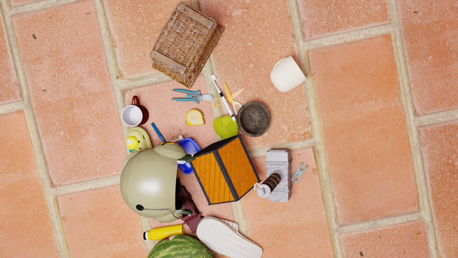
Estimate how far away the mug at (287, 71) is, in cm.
111.3
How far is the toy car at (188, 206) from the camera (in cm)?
117.0
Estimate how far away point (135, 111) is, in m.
1.103
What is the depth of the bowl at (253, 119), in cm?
113.8
